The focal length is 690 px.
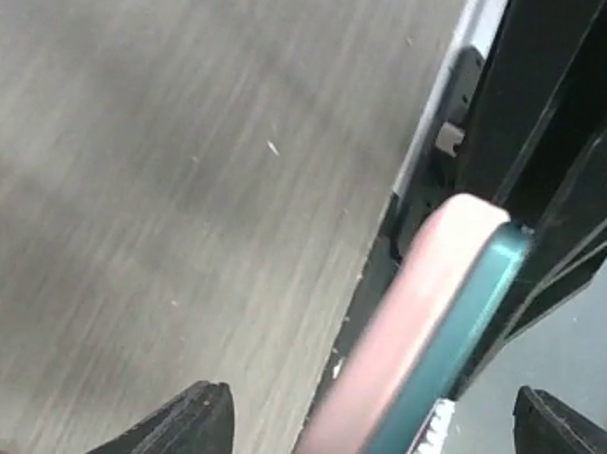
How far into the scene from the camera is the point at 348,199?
44.6 cm

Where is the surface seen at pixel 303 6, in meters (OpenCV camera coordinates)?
(0.001, -0.134, 0.439)

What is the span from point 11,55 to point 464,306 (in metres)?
0.26

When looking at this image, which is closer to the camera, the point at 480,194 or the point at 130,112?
the point at 480,194

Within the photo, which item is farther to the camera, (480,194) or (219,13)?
(219,13)

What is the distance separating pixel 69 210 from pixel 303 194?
143 mm

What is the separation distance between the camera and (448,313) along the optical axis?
0.418 feet

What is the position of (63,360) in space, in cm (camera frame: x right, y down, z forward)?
(-10.4, 5.9, 31.0)

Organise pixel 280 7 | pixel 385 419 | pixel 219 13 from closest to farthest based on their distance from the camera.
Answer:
pixel 385 419 → pixel 219 13 → pixel 280 7

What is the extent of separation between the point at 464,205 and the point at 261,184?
0.875ft

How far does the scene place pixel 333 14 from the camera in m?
0.46

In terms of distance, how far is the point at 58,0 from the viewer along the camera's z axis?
1.094 ft

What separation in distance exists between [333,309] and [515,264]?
0.30 metres

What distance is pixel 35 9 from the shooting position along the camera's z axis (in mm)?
325

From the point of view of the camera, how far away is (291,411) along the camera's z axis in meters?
0.39

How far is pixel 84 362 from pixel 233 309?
0.09 metres

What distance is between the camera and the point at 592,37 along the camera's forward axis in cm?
18.4

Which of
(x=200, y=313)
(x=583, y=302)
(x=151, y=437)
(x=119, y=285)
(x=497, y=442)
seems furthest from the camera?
(x=583, y=302)

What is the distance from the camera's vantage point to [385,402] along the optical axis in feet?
0.41

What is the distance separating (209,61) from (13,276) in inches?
6.07

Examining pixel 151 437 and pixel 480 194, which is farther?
pixel 480 194

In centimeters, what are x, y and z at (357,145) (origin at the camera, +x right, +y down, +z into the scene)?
(3.6, -5.2, 45.7)

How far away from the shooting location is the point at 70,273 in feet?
1.04
